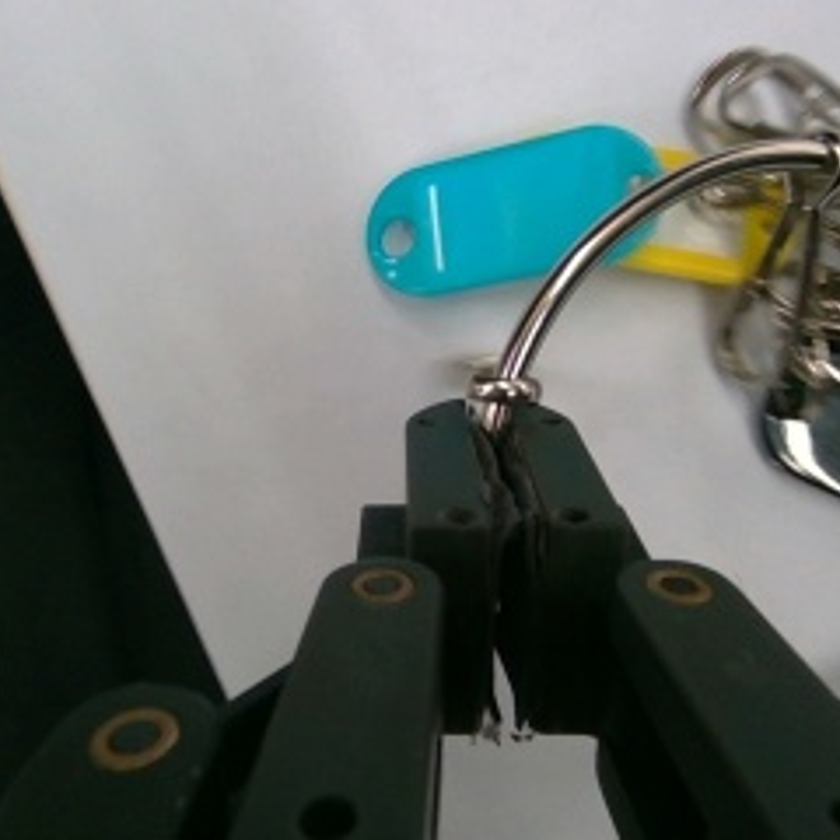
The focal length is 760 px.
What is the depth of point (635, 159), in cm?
12.1
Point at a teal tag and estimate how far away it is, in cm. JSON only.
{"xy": [484, 215], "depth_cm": 12.3}
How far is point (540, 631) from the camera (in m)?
0.08
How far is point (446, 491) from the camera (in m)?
0.09
